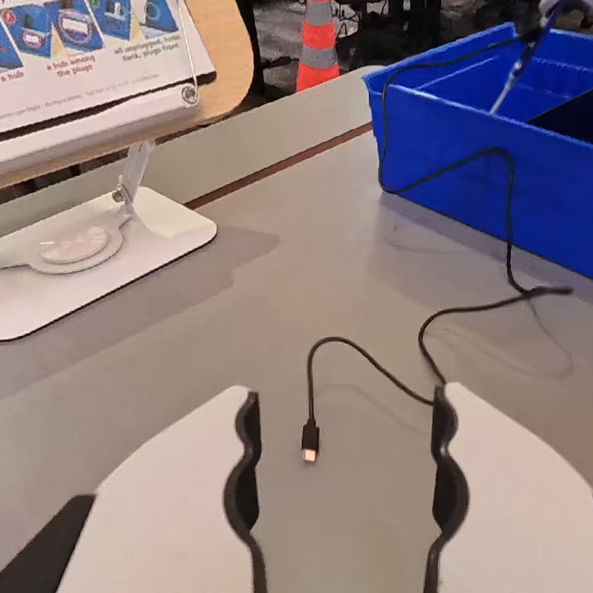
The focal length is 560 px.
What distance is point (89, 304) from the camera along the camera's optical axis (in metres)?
0.502

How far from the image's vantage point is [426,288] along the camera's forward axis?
18.22 inches

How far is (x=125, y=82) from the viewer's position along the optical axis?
462mm

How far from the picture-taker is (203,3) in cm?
49.7

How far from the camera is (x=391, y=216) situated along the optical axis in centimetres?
56.3

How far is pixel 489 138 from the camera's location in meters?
0.466

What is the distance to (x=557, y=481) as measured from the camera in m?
0.086

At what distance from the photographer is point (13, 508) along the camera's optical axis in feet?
1.084

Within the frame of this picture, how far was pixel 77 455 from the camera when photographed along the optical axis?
359 millimetres

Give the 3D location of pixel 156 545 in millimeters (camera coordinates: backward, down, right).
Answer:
(-78, 37, -20)
